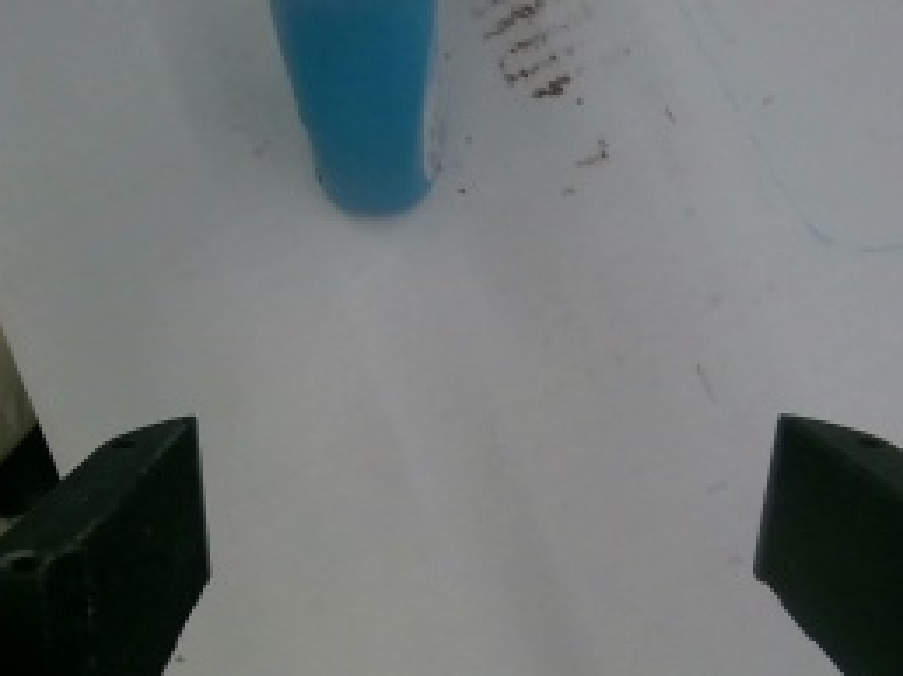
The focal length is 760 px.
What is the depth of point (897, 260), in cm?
28.8
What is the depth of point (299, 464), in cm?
28.7
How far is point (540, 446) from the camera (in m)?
0.285
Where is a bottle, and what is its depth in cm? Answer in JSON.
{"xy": [358, 43], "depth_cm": 18.6}
